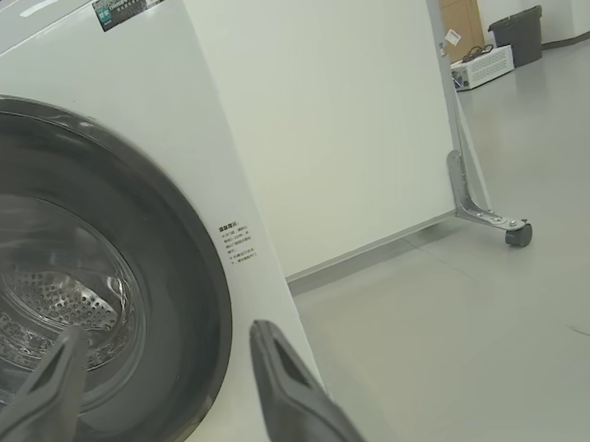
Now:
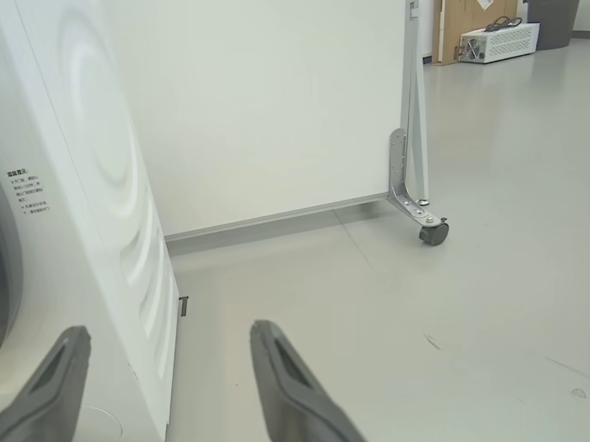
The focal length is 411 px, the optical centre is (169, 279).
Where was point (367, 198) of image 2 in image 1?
[437, 218]
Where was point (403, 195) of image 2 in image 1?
[472, 209]
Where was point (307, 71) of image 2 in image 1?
[360, 117]
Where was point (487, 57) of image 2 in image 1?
[472, 84]
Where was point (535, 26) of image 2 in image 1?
[507, 48]
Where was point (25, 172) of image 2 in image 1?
[235, 225]
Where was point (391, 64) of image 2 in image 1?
[433, 96]
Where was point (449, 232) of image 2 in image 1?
[532, 232]
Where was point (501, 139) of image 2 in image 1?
[529, 145]
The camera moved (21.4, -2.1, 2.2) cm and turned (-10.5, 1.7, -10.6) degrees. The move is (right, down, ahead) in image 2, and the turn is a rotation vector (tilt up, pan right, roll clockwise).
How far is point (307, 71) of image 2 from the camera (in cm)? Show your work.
Match in image 1: (360, 117)
Lens distortion: small
Without the rotation = (360, 117) rotated by (10.5, -1.7, 10.6) degrees = (397, 67)
Shift in x = 397 - 307 = 90 px
Pixels from centre = 397 - 169 = 228 px
Depth = (focal length * move right - pixels from centre * move ahead) / shift = (411 * 21.4 - 228 * 2.2) / 90 = (8795.4 - 501.6) / 90 = 8293.8 / 90 = 92.2 cm
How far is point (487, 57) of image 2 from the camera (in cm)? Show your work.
Match in image 1: (472, 84)
Lens distortion: too large to triangulate
Estimated depth ~ 236.4 cm
